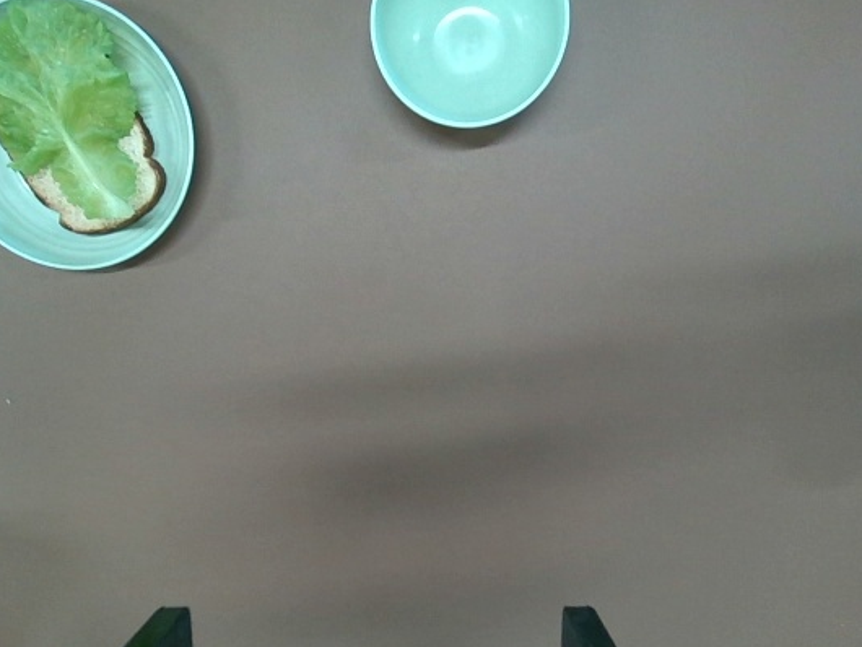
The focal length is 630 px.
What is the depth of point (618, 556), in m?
0.570
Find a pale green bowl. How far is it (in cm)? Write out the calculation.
Pixel: (469, 49)
Endpoints: (376, 57), (561, 57)
Span in pixels = 561 − 376 = 185 px
Actual span ≈ 13.0 cm
Depth = focal length × actual span / span in pixels = 630 × 13.0 / 185 = 44.3 cm
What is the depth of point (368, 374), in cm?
53.6
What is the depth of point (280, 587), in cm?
58.4
